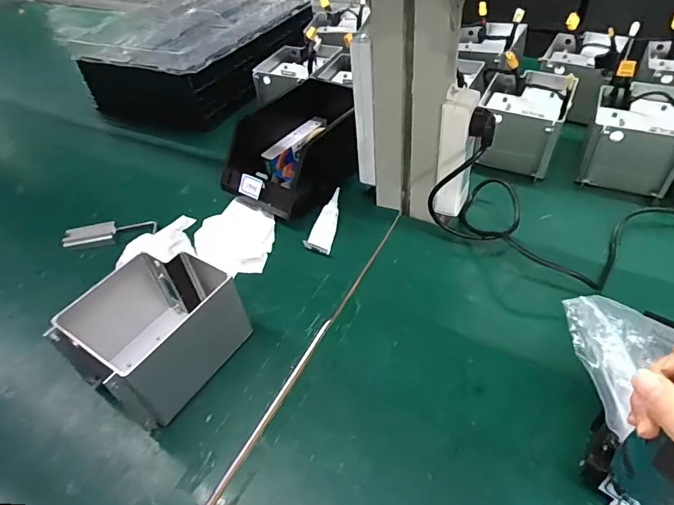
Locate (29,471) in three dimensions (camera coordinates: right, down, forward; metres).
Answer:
(-0.322, 0.230, 0.480)

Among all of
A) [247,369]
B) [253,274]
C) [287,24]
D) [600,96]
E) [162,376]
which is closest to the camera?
[162,376]

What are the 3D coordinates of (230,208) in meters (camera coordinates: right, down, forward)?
(-0.167, -0.069, 0.720)

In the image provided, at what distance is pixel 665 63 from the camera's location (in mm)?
806

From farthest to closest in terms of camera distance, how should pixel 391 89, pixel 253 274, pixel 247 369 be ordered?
pixel 253 274
pixel 391 89
pixel 247 369

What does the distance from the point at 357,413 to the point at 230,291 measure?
187mm

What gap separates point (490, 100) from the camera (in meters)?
0.750

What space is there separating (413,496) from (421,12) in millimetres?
495

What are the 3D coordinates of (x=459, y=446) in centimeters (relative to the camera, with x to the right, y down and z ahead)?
(12.3, 19.5, 46.0)

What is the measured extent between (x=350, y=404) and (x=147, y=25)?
3.235 feet

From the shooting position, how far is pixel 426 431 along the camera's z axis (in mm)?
472

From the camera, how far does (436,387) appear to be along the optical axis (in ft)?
1.656

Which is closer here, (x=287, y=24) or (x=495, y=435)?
(x=495, y=435)

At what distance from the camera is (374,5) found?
20.41 inches

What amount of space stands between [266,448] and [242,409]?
0.053 metres

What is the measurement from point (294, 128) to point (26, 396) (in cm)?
55.4

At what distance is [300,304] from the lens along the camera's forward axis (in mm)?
589

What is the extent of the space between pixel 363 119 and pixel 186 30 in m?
0.609

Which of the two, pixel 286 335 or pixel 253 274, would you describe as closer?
pixel 286 335

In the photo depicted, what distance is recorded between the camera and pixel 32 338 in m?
0.598

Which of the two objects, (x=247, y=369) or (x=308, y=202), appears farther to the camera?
(x=308, y=202)

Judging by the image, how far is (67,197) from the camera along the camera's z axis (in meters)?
0.766

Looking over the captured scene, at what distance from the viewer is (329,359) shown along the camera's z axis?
0.538m
